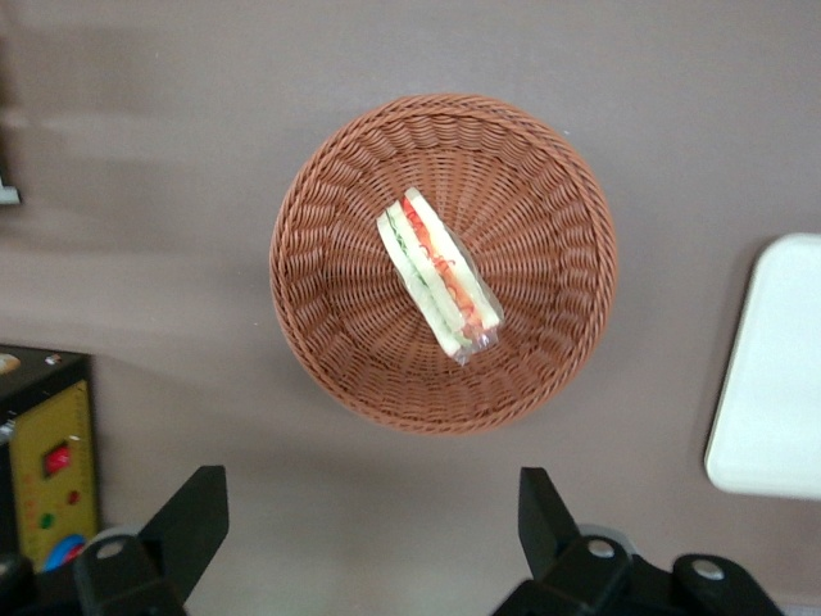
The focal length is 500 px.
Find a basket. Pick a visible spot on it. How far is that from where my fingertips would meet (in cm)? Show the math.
Where the fingertips would meet: pixel (377, 474), depth ≈ 16.3 cm
Basket: pixel (506, 182), depth ≈ 44.1 cm
Ahead = object depth - fingertip depth = 44.1 - 16.3 = 27.8 cm
Right of the fingertips ≈ 9.4 cm
Down from the fingertips ≈ -16.9 cm
Straight-line distance = sqrt(ahead^2 + right^2 + down^2) = sqrt(27.8^2 + 9.4^2 + (-16.9)^2) = 33.9 cm
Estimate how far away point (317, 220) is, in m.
0.441
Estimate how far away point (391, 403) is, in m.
0.467
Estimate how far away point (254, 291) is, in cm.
48.6
